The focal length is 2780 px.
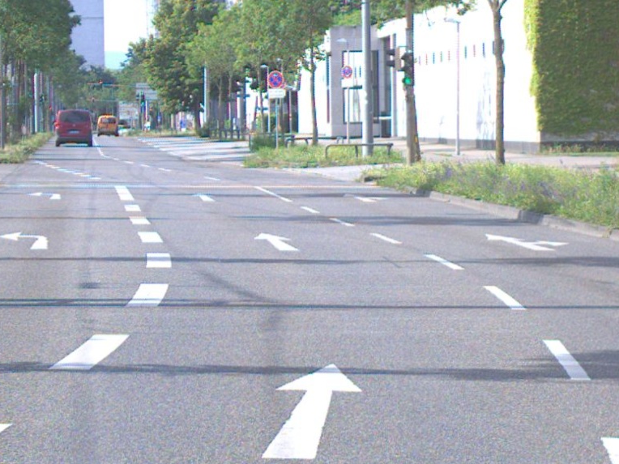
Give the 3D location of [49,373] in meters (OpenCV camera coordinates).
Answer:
(-1.60, 0.87, 17.02)

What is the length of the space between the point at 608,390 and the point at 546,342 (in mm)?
3488

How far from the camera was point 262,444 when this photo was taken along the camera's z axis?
13.4m

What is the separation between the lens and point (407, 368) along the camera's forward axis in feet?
58.5

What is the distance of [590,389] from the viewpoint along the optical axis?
1649cm

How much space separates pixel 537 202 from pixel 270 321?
24316 mm

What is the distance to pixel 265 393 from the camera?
15.8 metres

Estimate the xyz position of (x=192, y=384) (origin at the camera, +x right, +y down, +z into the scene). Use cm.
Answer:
(-69, 89, 1639)

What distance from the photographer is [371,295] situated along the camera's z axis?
24.9 m

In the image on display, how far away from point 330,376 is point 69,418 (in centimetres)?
297

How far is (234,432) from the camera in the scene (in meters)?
14.0

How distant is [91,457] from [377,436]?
1.70 metres

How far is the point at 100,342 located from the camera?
760 inches

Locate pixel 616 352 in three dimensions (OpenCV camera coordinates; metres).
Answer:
(2.12, 0.83, 19.28)

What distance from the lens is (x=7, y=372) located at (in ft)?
56.1

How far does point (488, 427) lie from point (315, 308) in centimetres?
877

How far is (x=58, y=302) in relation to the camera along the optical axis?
23664 mm
